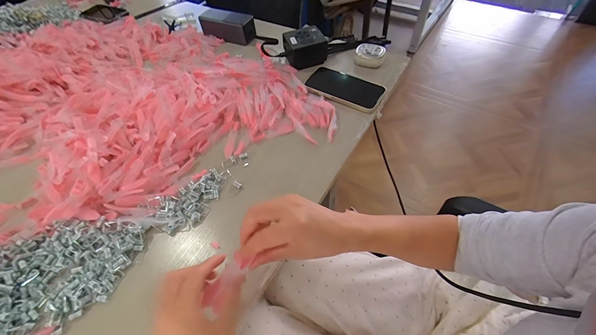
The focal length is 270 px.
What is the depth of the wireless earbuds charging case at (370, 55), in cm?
55.3
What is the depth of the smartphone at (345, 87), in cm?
51.0
